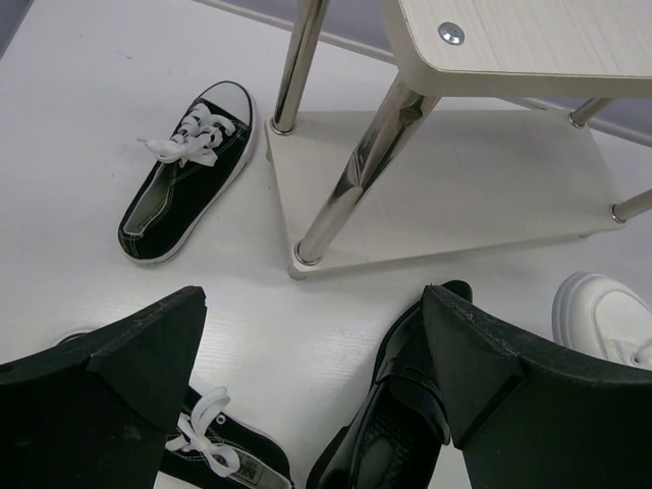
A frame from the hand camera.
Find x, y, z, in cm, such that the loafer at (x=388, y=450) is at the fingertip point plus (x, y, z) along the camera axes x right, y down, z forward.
(6.1, 16.8, 21.5)
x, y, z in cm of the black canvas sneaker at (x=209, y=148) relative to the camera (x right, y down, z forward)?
(-13.3, -11.3, 44.2)
